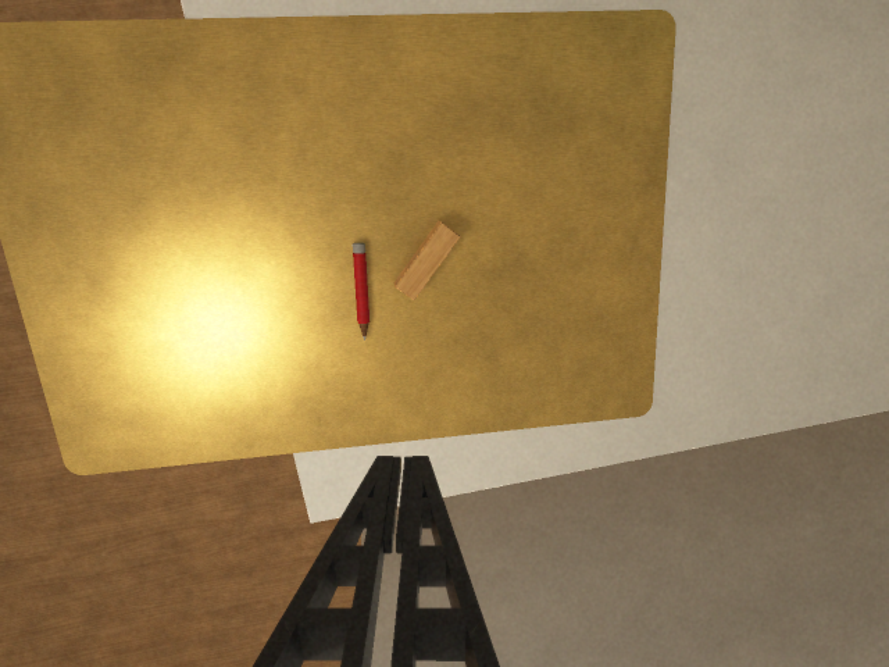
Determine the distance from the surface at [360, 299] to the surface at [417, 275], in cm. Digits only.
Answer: 5.4
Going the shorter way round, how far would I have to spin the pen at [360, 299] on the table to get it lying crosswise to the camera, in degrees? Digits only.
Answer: 89
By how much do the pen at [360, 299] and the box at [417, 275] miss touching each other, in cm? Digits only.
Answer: 2.3
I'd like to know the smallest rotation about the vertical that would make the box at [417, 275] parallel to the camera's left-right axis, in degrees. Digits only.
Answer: 53
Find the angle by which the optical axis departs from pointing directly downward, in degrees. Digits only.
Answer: 17
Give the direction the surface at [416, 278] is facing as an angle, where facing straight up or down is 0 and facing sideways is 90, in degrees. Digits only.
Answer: 0
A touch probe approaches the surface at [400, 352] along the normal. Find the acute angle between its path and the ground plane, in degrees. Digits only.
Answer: 90
